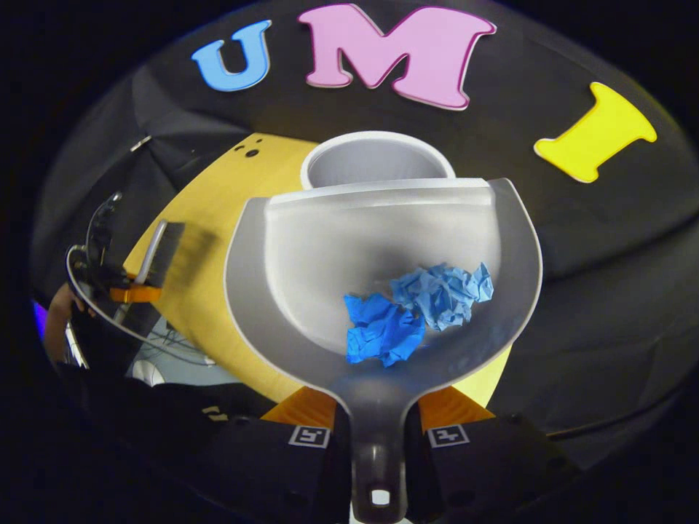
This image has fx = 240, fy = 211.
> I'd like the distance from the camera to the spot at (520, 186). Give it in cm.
39.1 cm.
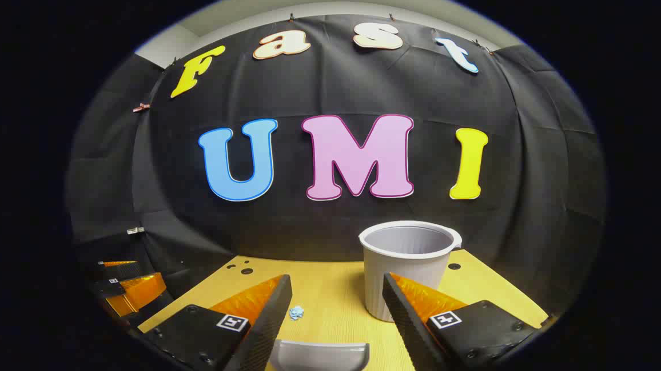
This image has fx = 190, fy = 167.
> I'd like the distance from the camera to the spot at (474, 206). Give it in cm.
55.2 cm.
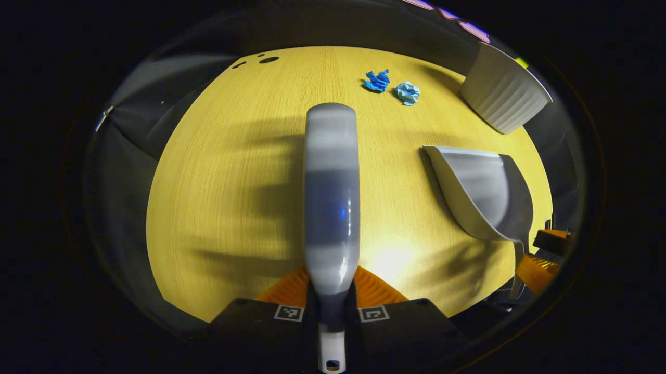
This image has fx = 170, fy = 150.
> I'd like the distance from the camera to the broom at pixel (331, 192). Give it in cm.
10.4 cm.
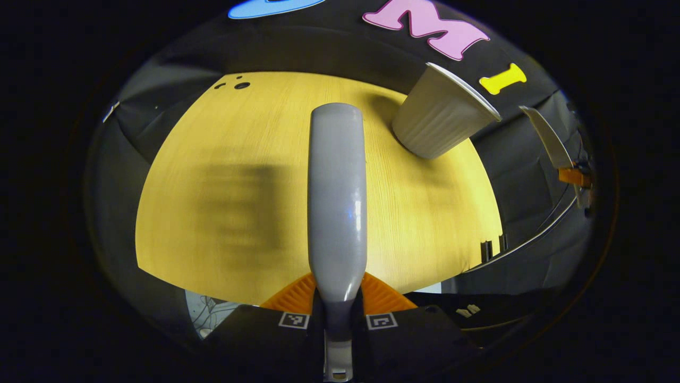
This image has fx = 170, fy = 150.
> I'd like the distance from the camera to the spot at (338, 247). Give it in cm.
10.0 cm.
